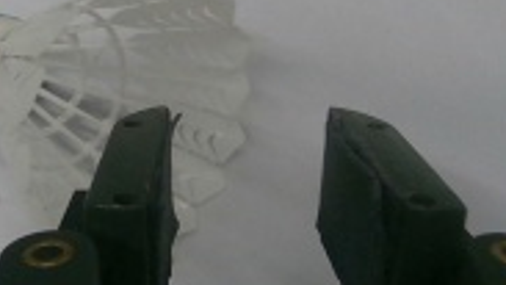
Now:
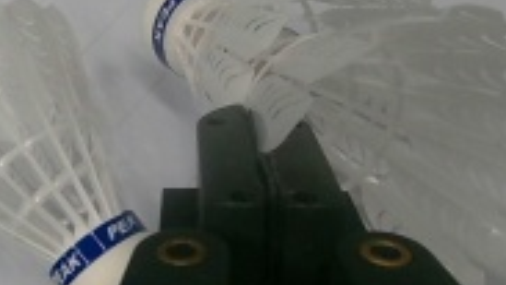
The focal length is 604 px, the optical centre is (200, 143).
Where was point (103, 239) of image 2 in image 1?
out of view
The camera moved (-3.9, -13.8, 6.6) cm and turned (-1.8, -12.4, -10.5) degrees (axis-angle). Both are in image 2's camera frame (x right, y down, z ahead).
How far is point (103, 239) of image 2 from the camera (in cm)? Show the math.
Same point in image 1: out of view, so can't triangulate
Estimated depth ≈ 13.8 cm
